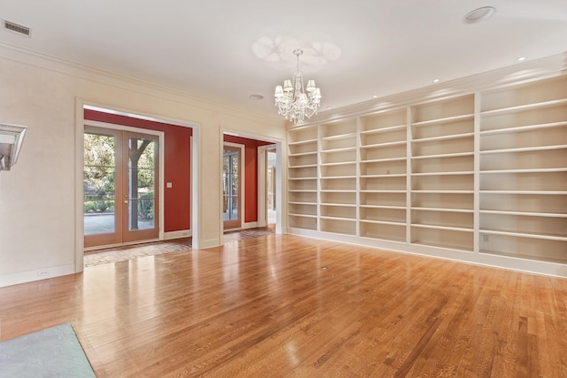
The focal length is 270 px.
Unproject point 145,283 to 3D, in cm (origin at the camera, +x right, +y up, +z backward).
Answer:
(-171, -117, -336)

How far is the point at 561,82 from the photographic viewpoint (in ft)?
12.6

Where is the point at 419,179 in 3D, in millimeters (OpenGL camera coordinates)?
(2556, 171, -5156)

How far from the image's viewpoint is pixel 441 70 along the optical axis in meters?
4.00

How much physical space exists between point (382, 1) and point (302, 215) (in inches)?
191

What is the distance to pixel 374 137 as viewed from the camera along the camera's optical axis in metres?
5.81

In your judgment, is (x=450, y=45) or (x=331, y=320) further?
(x=450, y=45)

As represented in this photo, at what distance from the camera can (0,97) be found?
3.21 metres

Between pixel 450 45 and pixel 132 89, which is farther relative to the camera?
pixel 132 89

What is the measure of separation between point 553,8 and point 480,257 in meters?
3.23

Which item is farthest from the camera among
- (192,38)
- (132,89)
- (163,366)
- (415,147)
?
(415,147)

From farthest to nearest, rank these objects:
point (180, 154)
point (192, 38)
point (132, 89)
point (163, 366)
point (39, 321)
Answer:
point (180, 154) → point (132, 89) → point (192, 38) → point (39, 321) → point (163, 366)

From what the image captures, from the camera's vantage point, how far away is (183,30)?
9.57 ft

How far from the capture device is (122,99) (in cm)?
418

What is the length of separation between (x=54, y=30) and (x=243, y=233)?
5.24 m

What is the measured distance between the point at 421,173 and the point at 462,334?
3260 mm

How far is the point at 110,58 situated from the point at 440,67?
14.8 feet

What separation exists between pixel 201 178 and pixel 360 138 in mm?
3342

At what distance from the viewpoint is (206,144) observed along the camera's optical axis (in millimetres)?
5303

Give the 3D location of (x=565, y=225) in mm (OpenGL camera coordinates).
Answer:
(3928, -507, -3814)

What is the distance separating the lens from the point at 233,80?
427cm

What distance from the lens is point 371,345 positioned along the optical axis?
2.04 metres

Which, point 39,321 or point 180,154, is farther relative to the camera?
point 180,154
